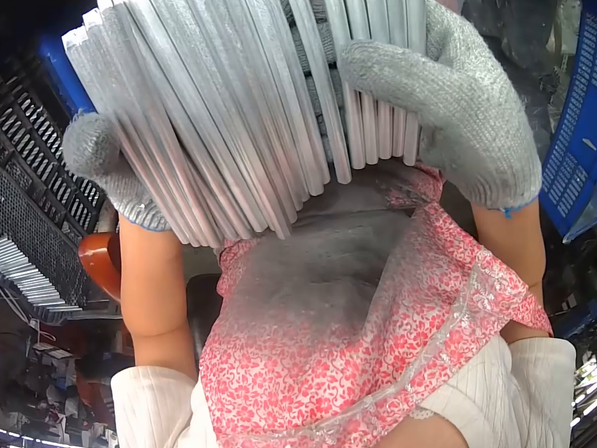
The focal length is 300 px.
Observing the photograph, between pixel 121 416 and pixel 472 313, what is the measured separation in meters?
0.267

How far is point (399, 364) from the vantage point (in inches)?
5.70

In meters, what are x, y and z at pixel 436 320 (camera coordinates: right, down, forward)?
(0.080, 0.054, 0.153)

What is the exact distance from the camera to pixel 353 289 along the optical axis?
18.8 centimetres

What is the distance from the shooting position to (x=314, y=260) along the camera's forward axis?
247 millimetres

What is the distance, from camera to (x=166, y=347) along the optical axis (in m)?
0.271

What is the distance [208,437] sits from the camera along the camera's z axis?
0.482 ft

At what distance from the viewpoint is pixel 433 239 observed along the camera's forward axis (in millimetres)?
198

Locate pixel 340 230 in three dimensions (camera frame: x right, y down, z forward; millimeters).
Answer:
(36, 6, 256)

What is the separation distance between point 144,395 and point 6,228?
1.794 feet

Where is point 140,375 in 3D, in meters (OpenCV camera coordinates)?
(-0.128, 0.130, 0.205)

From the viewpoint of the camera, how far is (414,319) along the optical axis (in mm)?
154

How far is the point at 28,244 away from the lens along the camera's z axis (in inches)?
18.65

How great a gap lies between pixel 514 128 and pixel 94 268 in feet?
1.332

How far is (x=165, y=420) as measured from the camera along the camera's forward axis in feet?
0.595
